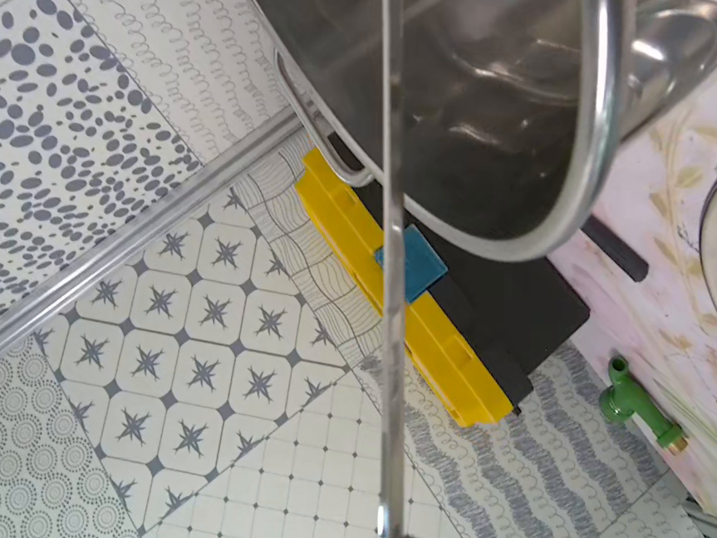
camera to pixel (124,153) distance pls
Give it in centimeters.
About 69.5 centimeters from the camera.
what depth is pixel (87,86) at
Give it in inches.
The camera is 22.6 inches from pixel (87,86).
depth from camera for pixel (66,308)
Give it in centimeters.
Pixel (66,308) sits about 83.2 centimeters away.
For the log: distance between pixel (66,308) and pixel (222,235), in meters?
Best guess: 0.240 meters.
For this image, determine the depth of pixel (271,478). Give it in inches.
Roughly 30.3 inches.
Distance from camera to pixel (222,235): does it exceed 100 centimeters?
No
